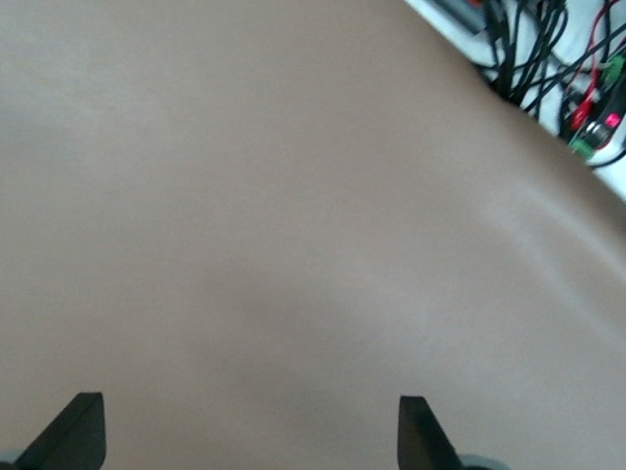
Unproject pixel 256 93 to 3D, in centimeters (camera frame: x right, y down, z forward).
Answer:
(-5.1, -12.6, 44.4)

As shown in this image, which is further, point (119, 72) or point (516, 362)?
point (516, 362)

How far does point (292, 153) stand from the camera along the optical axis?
0.455m

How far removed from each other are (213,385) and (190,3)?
341 millimetres

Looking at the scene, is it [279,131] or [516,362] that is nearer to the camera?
[279,131]

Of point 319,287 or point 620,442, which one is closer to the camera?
point 319,287

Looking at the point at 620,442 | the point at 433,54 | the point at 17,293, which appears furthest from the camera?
the point at 620,442

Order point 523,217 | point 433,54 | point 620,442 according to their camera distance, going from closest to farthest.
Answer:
point 433,54
point 523,217
point 620,442

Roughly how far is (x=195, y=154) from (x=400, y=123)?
19.3 cm

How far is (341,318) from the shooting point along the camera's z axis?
1.560ft

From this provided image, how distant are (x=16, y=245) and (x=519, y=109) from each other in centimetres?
48.4

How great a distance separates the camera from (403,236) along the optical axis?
48.4 centimetres

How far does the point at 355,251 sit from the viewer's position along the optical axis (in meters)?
0.474

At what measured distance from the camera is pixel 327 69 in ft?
1.501

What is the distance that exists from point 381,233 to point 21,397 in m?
0.355

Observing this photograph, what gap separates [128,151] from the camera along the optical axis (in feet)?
1.386

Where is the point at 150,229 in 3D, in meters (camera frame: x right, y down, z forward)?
(-0.143, -0.005, 0.432)

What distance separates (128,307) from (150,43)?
0.757 feet

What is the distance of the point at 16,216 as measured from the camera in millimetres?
407

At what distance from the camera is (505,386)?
1.708ft

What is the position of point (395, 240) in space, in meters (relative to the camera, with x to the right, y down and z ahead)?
(0.078, 0.005, 0.483)

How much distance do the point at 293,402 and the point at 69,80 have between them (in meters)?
0.349

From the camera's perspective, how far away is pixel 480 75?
49.3cm
